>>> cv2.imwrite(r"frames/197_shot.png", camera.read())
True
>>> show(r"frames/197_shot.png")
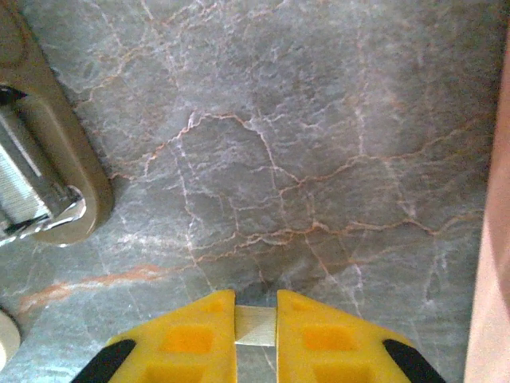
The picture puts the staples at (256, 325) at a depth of 93 mm.
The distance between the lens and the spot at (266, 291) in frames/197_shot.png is 96 mm.
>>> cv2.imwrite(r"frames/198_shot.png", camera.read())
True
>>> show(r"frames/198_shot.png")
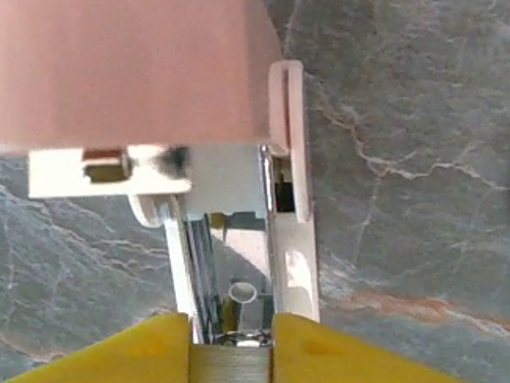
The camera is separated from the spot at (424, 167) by 114 mm.
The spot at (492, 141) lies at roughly 110 mm from the camera.
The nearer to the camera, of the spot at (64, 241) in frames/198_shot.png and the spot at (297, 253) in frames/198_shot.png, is the spot at (297, 253) in frames/198_shot.png.
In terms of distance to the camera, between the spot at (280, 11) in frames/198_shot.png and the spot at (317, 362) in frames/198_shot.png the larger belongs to the spot at (280, 11) in frames/198_shot.png.
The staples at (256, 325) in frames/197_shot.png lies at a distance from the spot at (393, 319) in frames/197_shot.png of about 43 mm.
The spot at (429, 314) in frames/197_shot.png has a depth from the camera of 95 mm.
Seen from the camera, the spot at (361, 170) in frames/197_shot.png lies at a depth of 82 mm.
